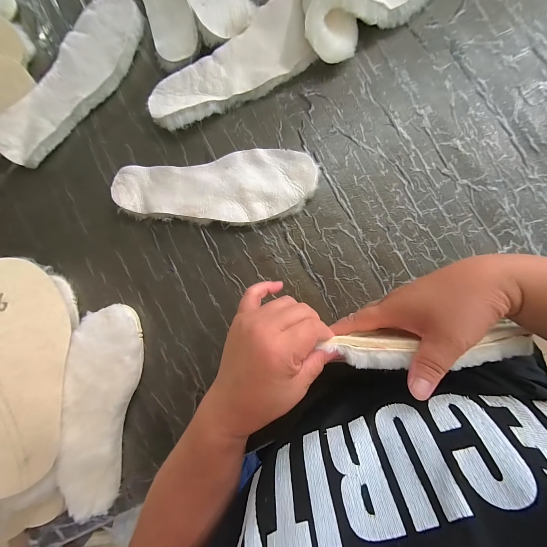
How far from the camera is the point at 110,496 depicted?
0.334m

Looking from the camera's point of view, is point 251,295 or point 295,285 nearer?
point 251,295

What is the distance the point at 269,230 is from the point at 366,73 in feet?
0.765

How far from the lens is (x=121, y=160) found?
0.370 metres

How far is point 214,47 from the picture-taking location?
1.097ft

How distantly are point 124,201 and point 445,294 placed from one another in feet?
1.260

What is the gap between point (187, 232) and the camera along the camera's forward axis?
1.148 feet

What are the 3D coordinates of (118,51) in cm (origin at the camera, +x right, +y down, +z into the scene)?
(-21.8, -31.3, 35.5)

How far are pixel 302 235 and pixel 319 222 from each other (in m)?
0.027

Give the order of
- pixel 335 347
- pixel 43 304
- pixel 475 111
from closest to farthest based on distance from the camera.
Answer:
pixel 335 347
pixel 475 111
pixel 43 304

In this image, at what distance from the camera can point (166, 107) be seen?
337 millimetres

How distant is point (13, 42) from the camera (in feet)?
1.192

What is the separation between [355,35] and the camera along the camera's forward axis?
308mm

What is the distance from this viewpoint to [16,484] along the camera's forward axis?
284 mm

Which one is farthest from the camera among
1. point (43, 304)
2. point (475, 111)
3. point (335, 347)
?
point (43, 304)

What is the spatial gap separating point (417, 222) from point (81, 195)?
47.7 centimetres

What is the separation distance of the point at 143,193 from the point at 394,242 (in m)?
0.341

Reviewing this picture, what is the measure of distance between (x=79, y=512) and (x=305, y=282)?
1.354 feet

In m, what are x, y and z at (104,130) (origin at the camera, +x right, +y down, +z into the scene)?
(-0.251, -0.213, 0.374)

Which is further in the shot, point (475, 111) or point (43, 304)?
point (43, 304)

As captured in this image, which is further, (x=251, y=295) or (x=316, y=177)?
(x=316, y=177)

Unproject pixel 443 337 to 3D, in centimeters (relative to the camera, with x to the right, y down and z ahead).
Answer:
(12.6, 4.7, 18.7)

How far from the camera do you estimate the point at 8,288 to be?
317mm
